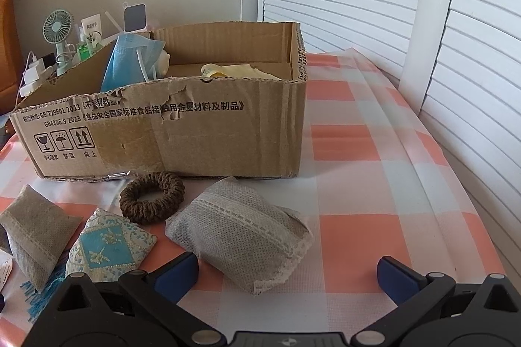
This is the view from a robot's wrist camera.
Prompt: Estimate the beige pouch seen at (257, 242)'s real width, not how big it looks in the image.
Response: 4.5 centimeters

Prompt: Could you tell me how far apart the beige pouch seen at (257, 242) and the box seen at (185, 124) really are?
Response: 8.8 centimeters

